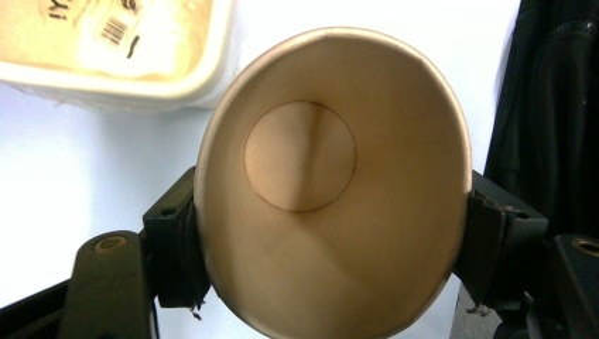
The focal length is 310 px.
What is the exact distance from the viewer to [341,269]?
9.4cm

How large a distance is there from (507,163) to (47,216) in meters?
0.452

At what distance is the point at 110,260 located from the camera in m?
0.061

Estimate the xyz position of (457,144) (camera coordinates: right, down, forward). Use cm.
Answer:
(3.4, -0.5, 6.6)

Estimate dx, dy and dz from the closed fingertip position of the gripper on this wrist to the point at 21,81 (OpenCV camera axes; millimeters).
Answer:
(-137, -48, 26)

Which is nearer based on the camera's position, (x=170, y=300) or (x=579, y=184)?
(x=170, y=300)

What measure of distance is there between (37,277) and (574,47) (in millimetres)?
527

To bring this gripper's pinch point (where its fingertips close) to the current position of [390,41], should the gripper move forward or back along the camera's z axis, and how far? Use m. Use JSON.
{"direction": "back", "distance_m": 0.053}

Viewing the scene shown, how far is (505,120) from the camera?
12.04 inches

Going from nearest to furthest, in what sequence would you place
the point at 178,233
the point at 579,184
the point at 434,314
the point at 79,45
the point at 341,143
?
the point at 178,233 < the point at 341,143 < the point at 79,45 < the point at 579,184 < the point at 434,314

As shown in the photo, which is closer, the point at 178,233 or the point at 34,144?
the point at 178,233

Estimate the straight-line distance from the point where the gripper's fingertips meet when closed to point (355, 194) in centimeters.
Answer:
1.3

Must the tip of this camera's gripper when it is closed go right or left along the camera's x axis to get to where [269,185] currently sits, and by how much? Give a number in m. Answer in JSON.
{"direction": "left", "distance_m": 0.023}

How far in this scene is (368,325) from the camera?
2.88 inches

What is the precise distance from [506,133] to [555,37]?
90 millimetres

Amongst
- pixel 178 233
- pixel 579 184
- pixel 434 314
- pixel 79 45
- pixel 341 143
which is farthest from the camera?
pixel 434 314

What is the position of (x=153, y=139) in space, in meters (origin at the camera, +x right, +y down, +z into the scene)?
(-0.139, -0.029, 0.289)

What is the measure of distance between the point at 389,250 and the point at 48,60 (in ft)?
0.918

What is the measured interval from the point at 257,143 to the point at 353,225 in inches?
1.90

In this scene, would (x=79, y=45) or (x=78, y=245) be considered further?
(x=78, y=245)

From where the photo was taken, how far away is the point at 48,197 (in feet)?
0.944

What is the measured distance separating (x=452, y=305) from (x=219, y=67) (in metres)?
0.340

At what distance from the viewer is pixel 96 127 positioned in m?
0.285

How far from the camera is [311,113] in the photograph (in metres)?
0.111

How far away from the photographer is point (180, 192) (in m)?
0.076

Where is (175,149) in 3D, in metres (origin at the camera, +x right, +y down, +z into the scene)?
(-0.118, -0.020, 0.292)

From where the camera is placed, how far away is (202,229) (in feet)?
0.229
